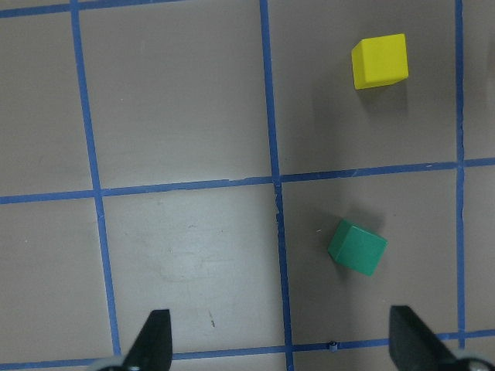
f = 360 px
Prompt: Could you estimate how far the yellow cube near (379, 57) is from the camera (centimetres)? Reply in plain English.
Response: The depth of the yellow cube near (379, 57) is 41.3 centimetres.

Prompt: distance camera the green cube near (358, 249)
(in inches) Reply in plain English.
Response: The distance from the camera to the green cube near (358, 249) is 17.1 inches.

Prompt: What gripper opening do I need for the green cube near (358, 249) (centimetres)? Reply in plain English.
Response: The width of the green cube near (358, 249) is 6.3 centimetres.

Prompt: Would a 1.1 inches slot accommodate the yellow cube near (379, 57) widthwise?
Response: No

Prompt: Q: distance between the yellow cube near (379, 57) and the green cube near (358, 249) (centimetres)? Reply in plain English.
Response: As the crow flies, the yellow cube near (379, 57) to the green cube near (358, 249) is 22.6 centimetres.

